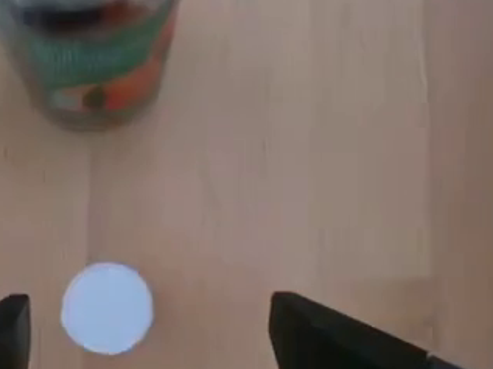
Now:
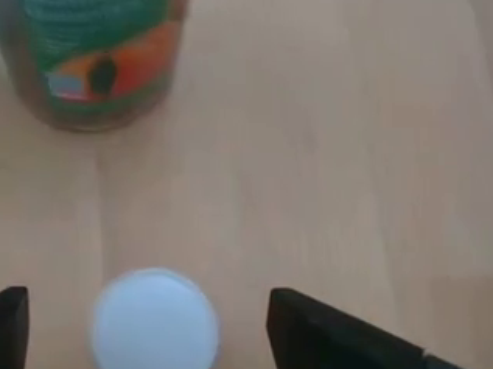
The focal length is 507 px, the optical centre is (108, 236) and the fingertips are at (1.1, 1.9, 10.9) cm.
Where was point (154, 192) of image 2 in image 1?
[135, 187]
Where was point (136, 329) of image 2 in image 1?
[94, 310]
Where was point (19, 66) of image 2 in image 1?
[31, 83]
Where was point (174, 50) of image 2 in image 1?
[159, 74]
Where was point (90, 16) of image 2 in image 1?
[87, 63]
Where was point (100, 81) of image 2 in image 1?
[93, 103]
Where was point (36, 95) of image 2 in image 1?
[44, 106]
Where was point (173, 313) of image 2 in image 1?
[122, 298]
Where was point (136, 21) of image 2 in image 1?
[123, 65]
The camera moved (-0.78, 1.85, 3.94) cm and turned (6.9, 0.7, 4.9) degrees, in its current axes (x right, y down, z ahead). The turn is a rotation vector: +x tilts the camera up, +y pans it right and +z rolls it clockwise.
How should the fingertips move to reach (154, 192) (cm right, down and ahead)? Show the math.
Match in image 1: (135, 187)
Lens distortion: small
With the camera's turn undone = (135, 187) rotated by (-6.9, -0.7, -4.9) degrees = (127, 246)
Shift in y = 246 - 192 = 54 px
Pixels from centre = 246 - 236 = 10 px
Depth = (focal length · move down - pixels from centre · move ahead) / shift = (507 · 1.85 - 10 · 3.94) / 54 = (937.95 - 39.4) / 54 = 898.55 / 54 = 16.6 cm
Right of the camera = (x - centre x) · depth / focal length = (154 - 108) · 16.6 / 507 = 1.5 cm
Down from the camera = (y - centre y) · depth / focal length = (192 - 236) · 16.6 / 507 = -1.4 cm
Offset = (right, down, depth) - fingertips = (1.5, -1.4, 16.6) - (1.1, 1.9, 10.9) = (0.4, -3.3, 5.7) cm
Would the fingertips close on that exact spot? no
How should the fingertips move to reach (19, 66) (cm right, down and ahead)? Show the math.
Match in image 1: (31, 83)
Lens distortion: small
With the camera's turn undone = (31, 83) rotated by (-6.9, -0.7, -4.9) degrees = (17, 154)
Shift in y = 154 - 66 = 88 px
Pixels from centre = 154 - 236 = -82 px
Depth = (focal length · move down - pixels from centre · move ahead) / shift = (507 · 1.85 - (-82) · 3.94) / 88 = (937.95 - (-323.08)) / 88 = 1261.03 / 88 = 14.3 cm
Right of the camera = (x - centre x) · depth / focal length = (19 - 108) · 14.3 / 507 = -2.5 cm
Down from the camera = (y - centre y) · depth / focal length = (66 - 236) · 14.3 / 507 = -4.8 cm
Offset = (right, down, depth) - fingertips = (-2.5, -4.8, 14.3) - (1.1, 1.9, 10.9) = (-3.6, -6.7, 3.4) cm
Would the fingertips close on that exact spot? no
